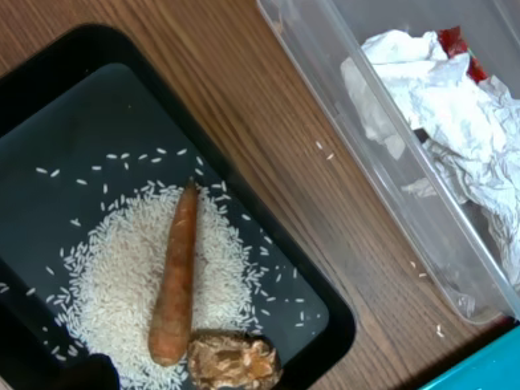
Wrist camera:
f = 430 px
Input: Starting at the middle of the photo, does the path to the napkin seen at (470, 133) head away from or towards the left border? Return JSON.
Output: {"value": "away from"}
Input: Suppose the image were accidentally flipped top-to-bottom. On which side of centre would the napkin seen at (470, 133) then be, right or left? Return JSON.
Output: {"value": "right"}
